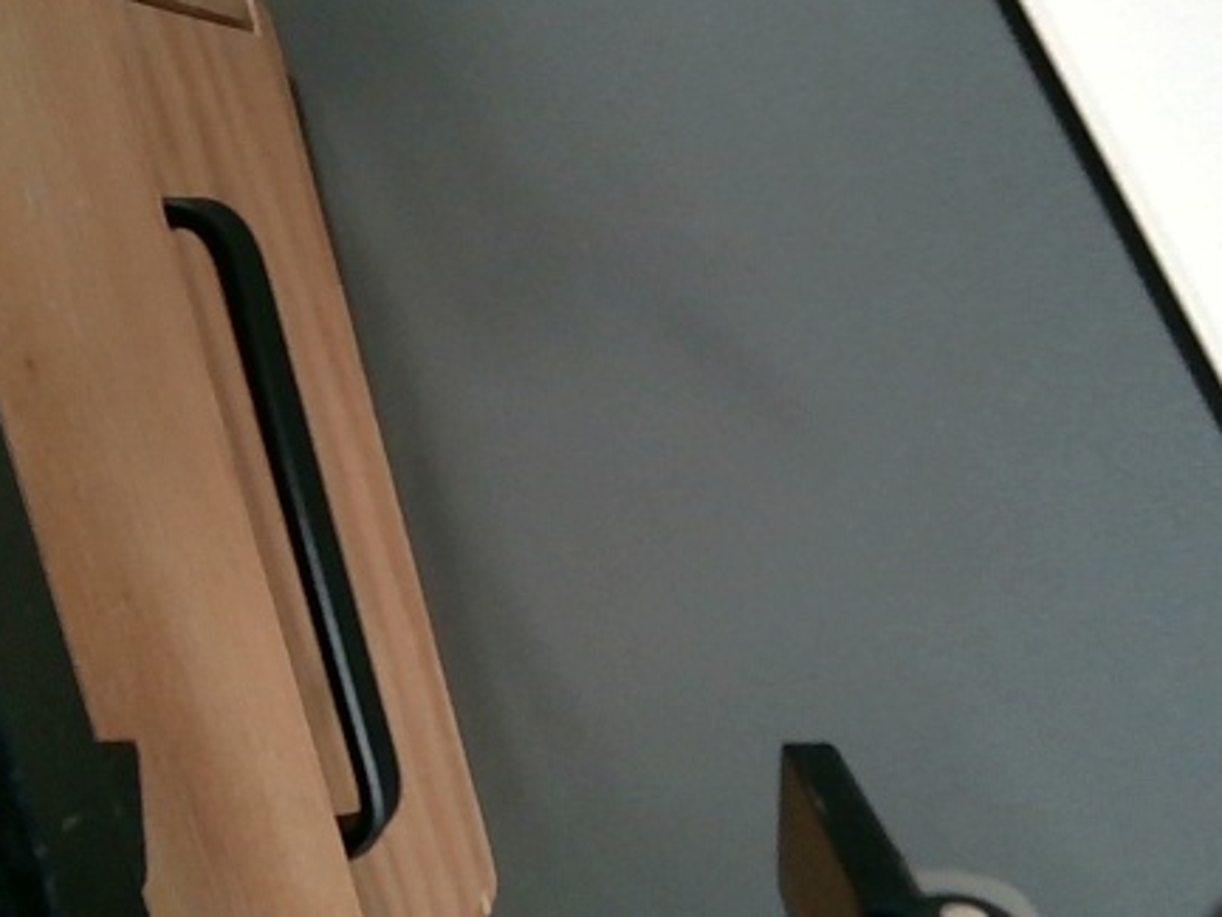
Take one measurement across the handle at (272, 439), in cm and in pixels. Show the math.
True size ≈ 16.4 cm
Edge pixels: (203, 197), (383, 830)
Size in the image = √((383 - 203)² + (830 - 197)²) = 658 px
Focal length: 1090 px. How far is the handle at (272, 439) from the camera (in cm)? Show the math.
Distance = focal length · true size / size in the image = 1090 · 16.4 / 658 = 27.2 cm
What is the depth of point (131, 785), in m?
0.133
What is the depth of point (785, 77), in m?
0.337
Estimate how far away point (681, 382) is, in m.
0.363
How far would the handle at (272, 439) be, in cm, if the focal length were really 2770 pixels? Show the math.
Distance = focal length · true size / size in the image = 2770 · 16.4 / 658 = 69.0 cm
